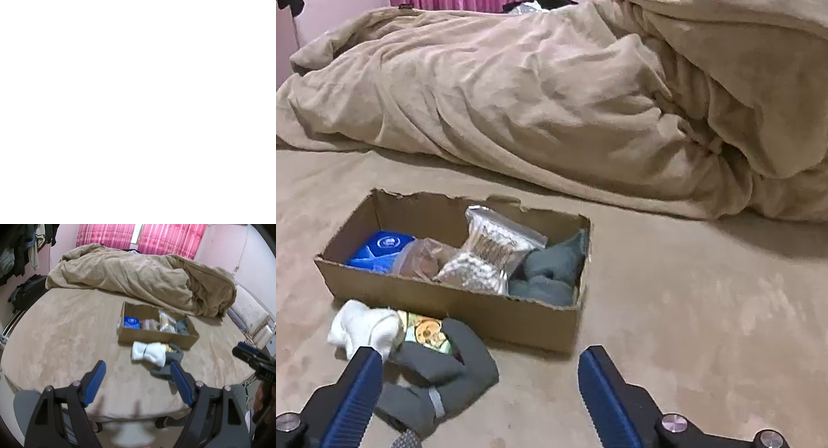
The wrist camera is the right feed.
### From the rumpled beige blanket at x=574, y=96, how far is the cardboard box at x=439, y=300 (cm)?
31.2 cm.

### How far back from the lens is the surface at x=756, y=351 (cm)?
32.1 cm.

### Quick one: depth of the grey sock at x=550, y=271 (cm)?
32.5 cm.

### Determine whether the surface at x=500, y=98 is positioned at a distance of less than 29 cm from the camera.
No.

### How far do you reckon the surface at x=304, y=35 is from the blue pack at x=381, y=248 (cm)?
208.1 cm.

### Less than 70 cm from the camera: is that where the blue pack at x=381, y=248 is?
Yes.

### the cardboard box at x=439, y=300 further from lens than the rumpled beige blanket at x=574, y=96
No.

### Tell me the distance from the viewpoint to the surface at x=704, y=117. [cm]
48.5 cm.

